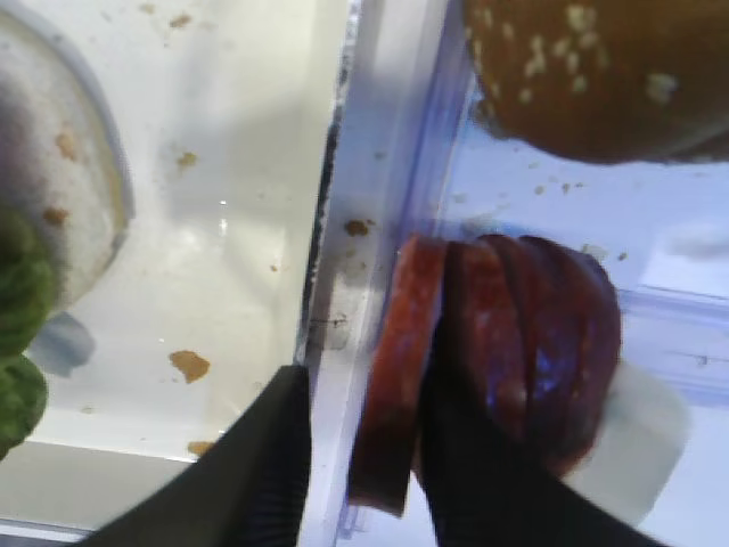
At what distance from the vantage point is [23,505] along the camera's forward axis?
0.169 meters

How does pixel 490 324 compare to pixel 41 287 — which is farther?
pixel 41 287

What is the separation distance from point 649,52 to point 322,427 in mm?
154

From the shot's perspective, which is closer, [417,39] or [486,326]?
[486,326]

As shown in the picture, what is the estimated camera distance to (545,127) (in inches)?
3.50

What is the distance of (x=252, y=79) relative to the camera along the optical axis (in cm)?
14.1

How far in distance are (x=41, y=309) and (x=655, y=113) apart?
0.468 feet

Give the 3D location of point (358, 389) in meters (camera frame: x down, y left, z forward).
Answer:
(0.044, 0.003, 0.182)

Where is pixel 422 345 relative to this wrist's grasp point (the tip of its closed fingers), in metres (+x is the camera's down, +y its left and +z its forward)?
(-0.008, -0.011, -0.019)

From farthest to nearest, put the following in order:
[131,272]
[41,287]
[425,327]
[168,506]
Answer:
1. [131,272]
2. [41,287]
3. [425,327]
4. [168,506]

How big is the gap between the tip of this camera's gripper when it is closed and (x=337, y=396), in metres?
0.064

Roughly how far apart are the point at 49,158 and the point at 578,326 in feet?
0.418

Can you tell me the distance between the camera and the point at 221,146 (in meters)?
0.147

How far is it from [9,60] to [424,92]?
0.321 feet

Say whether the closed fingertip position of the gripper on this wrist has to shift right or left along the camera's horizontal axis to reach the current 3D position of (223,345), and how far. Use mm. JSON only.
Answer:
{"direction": "left", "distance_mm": 44}

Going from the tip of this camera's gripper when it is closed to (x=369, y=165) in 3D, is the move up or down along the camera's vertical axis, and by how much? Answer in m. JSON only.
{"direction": "up", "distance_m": 0.050}

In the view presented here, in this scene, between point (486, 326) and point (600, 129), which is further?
point (486, 326)

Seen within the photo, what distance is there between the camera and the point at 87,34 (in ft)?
0.448

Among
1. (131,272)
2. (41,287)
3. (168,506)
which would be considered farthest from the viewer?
(131,272)

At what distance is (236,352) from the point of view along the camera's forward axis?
17.2 cm

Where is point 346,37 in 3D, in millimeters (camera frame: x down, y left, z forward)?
(-46, 4, 116)

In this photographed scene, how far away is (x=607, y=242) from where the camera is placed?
163 mm

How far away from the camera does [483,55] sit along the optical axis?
9.6cm

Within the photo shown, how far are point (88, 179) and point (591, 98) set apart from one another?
118 millimetres

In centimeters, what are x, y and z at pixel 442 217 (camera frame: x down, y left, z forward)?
(-1.1, -2.2, 16.0)

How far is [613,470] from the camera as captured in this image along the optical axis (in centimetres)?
12.5

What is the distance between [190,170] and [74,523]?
112 mm
